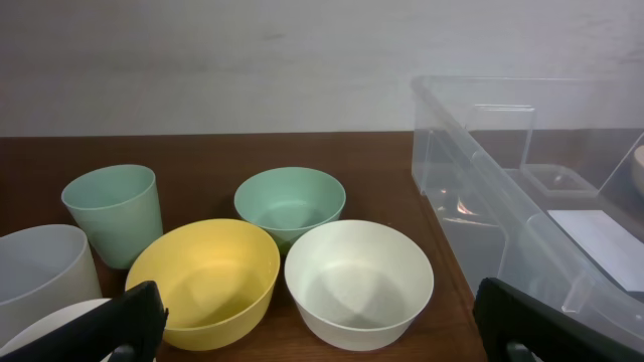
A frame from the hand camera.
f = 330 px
Which way should I jog the tool to line it up with the yellow bowl seen at (211, 261), left or right?
Options: left | right
=> left
Give me the range from the camera to the yellow bowl seen at (211, 261).
Options: 0.214 m | 0.322 m | 0.095 m | 0.143 m
=> 0.322 m
Need the left-right offset of the mint-green bowl seen at (292, 197) wrt the fingertips.
Options: left 0.039 m | right 0.039 m
=> left 0.039 m
how much do we shift the wrist sideways to center the fingers on the container seen at (358, 275)
Options: left 0.035 m | right 0.035 m
=> right 0.035 m
